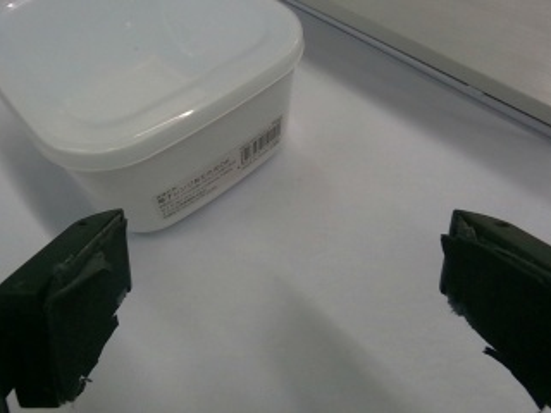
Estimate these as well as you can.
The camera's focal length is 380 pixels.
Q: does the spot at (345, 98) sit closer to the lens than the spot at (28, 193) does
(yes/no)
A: No
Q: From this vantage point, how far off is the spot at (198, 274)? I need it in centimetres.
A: About 16.4cm
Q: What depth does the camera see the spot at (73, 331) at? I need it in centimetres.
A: About 6.4cm
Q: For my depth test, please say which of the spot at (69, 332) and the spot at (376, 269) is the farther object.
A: The spot at (376, 269)
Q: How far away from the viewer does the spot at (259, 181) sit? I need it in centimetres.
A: About 19.1cm
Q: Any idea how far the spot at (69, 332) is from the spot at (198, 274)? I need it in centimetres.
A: About 10.1cm
